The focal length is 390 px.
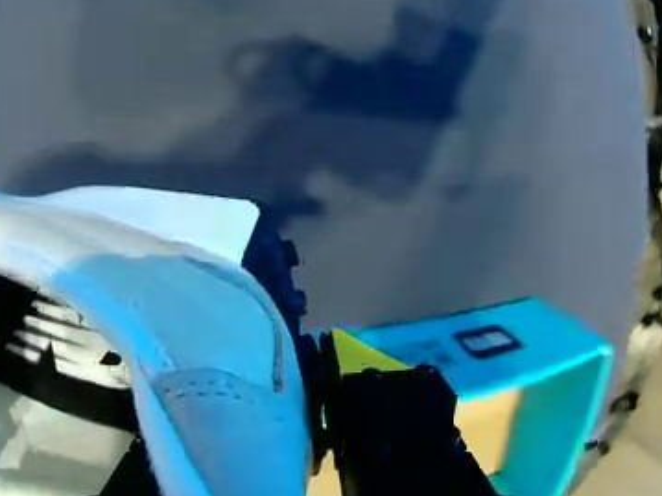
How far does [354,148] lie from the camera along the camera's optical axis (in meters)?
0.36

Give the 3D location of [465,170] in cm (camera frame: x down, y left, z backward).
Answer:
(-7.5, -13.9, -37.8)

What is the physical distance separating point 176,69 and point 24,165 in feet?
0.65

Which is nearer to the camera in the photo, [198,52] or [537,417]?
[198,52]

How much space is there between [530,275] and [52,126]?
55.0cm

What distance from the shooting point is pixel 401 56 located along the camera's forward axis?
1.120 ft

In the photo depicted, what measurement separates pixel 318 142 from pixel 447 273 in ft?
0.62

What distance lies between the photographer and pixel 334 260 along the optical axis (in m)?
0.38

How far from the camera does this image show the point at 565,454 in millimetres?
347

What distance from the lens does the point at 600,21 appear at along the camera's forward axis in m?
0.36

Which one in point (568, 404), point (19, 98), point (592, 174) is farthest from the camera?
point (592, 174)

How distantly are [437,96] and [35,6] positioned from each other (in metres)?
0.45

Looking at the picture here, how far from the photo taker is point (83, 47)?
0.29 meters

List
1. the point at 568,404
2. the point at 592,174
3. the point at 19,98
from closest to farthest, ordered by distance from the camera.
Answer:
1. the point at 19,98
2. the point at 568,404
3. the point at 592,174

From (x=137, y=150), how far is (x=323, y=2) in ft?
0.75

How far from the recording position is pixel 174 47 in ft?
1.01

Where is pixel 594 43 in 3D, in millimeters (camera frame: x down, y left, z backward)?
(-243, -353, -369)

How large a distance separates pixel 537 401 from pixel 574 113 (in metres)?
0.35

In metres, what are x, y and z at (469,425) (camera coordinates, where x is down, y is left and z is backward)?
(0.238, -0.182, -0.454)

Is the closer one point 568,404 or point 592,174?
point 568,404

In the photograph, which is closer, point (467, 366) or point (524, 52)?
point (467, 366)

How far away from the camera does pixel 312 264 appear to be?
0.38 meters

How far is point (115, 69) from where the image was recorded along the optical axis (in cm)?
30.5
